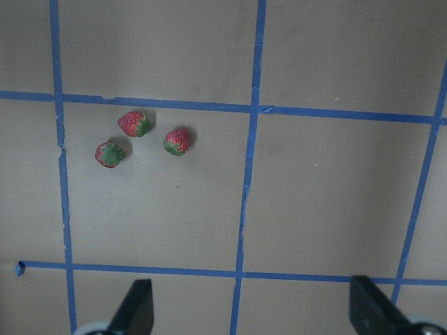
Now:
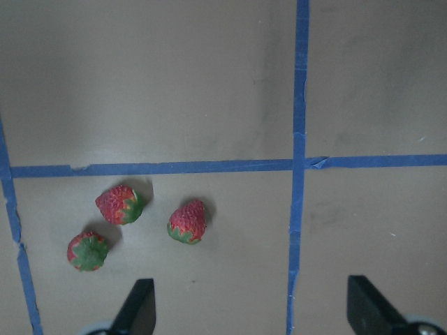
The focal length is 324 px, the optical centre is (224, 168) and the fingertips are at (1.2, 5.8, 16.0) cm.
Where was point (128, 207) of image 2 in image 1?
[139, 124]
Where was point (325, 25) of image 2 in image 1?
[276, 17]
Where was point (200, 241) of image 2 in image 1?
[184, 153]
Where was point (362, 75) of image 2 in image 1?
[298, 52]
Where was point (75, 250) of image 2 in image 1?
[101, 150]
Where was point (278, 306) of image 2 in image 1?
[235, 210]
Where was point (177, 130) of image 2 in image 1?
[175, 78]
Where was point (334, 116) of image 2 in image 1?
[279, 78]
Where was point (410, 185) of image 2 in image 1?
[328, 130]
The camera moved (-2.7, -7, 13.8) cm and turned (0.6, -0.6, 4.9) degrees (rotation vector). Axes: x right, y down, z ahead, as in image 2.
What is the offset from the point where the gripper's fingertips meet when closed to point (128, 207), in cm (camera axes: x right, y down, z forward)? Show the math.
Match in image 1: (139, 124)
Lens distortion: small
Without the rotation = (139, 124) rotated by (-0.6, 0.6, -4.9) degrees = (139, 135)
Disparity in y = 135 - 207 = -72 px
Pixels from centre = 135 - 168 = -33 px
Depth = (focal length * move down - pixels from centre * move ahead) / disparity = (324 * (-7) - (-33) * 13.8) / (-72) = (-2268 - (-455.4)) / (-72) = -1812.6 / (-72) = 25.2 cm
Right of the camera = (x - centre x) * depth / focal length = (128 - 224) * 25.2 / 324 = -7.5 cm
Down from the camera = (y - centre y) * depth / focal length = (207 - 168) * 25.2 / 324 = 3.0 cm
From the fingertips = (right, down, depth) - fingertips = (-7.5, 3.0, 25.2) - (1.2, 5.8, 16.0) = (-8.7, -2.8, 9.2) cm
Would closing now pinch that exact spot? no
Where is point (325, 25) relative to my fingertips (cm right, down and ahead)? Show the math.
Match in image 1: (276, 17)
Lens distortion: small
Without the rotation = (276, 17) rotated by (-0.6, 0.6, -4.9) degrees = (266, 17)
Disparity in x = 266 - 325 = -59 px
Pixels from centre = 266 - 224 = 42 px
Depth = (focal length * move right - pixels from centre * move ahead) / disparity = (324 * (-2.7) - 42 * 13.8) / (-59) = (-874.8 - 579.6) / (-59) = -1454.4 / (-59) = 24.7 cm
Right of the camera = (x - centre x) * depth / focal length = (325 - 224) * 24.7 / 324 = 7.7 cm
Down from the camera = (y - centre y) * depth / focal length = (25 - 168) * 24.7 / 324 = -10.9 cm
From the fingertips = (right, down, depth) - fingertips = (7.7, -10.9, 24.7) - (1.2, 5.8, 16.0) = (6.5, -16.7, 8.7) cm
Would closing now pinch that exact spot? no
